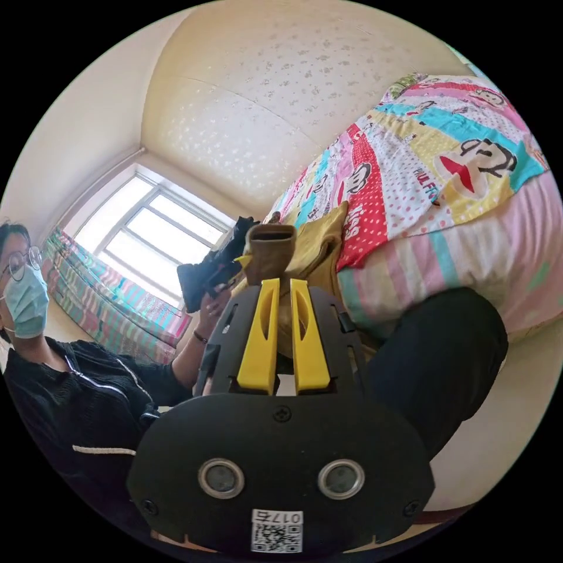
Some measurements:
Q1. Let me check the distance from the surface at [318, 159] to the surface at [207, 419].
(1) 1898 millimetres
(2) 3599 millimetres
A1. 1

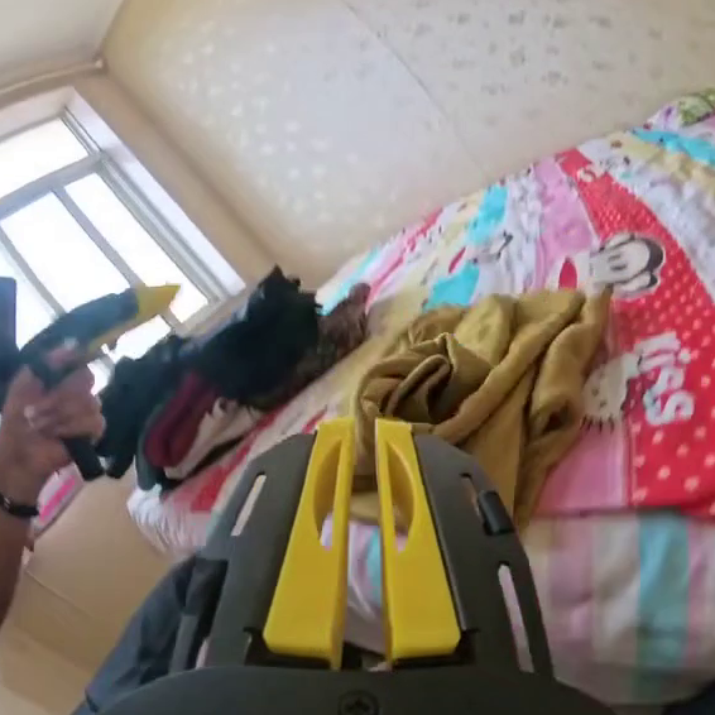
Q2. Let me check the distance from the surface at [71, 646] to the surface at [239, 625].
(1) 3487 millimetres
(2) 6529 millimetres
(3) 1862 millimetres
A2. 3

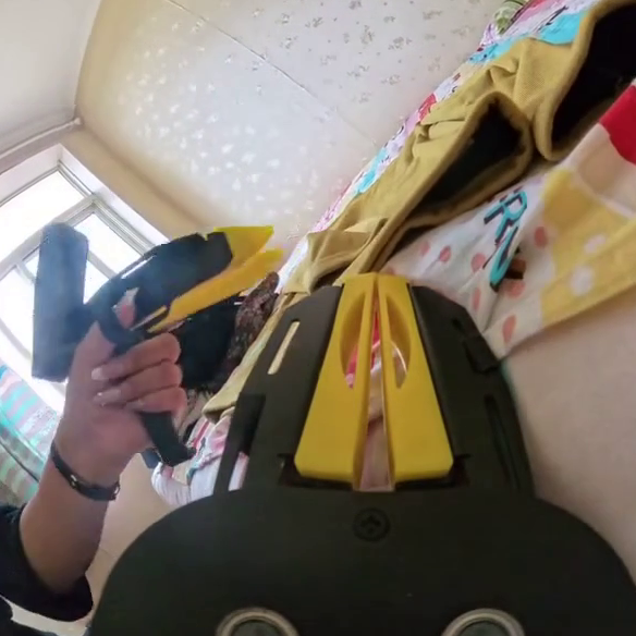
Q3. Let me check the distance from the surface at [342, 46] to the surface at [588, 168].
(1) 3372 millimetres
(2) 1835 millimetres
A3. 2

